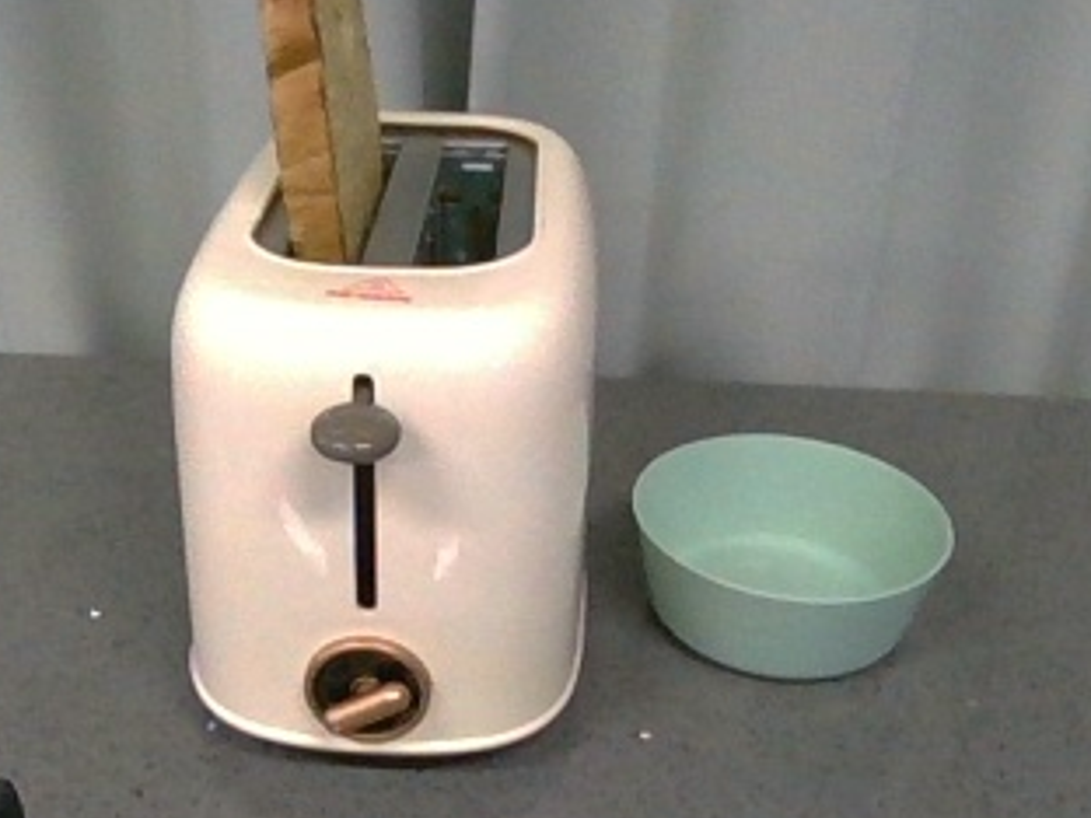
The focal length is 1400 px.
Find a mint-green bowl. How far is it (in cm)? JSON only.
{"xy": [795, 554], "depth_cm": 57.7}
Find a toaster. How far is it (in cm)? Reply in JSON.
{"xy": [386, 407], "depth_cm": 38.8}
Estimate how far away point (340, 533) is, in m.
0.409
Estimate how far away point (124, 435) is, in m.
0.677
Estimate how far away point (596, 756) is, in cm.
47.8
